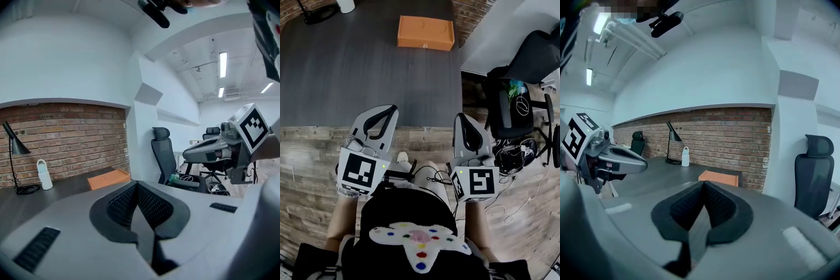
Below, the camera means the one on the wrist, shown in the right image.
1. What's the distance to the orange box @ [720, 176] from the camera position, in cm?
About 55.3 cm from the camera.
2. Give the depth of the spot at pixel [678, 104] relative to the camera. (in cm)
Roughly 100.3 cm.
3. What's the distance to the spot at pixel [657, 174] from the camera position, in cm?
About 66.7 cm.
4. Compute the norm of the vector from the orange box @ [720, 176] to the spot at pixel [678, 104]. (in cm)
About 94.8 cm.
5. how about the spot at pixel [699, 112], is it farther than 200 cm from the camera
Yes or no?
no
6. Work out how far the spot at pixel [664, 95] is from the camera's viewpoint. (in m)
Roughly 1.134 m.
